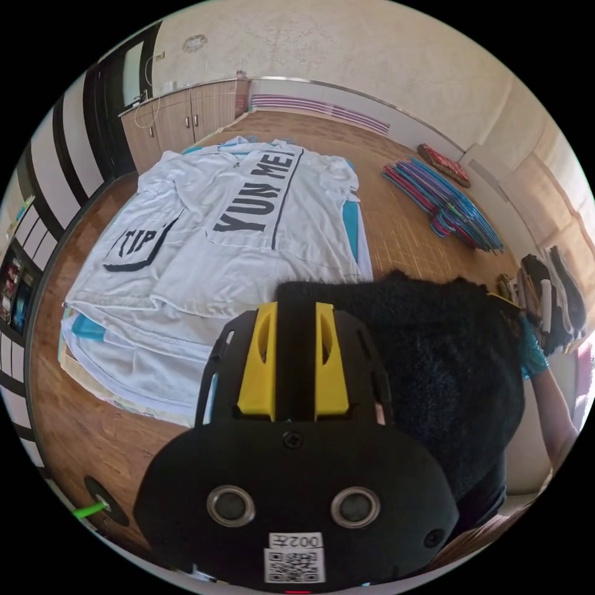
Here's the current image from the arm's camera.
the spot at (364, 150) z-depth	63.8 cm
the spot at (147, 269) z-depth	20.0 cm
the spot at (326, 226) z-depth	29.5 cm
the spot at (170, 230) z-depth	23.5 cm
the spot at (158, 344) z-depth	15.7 cm
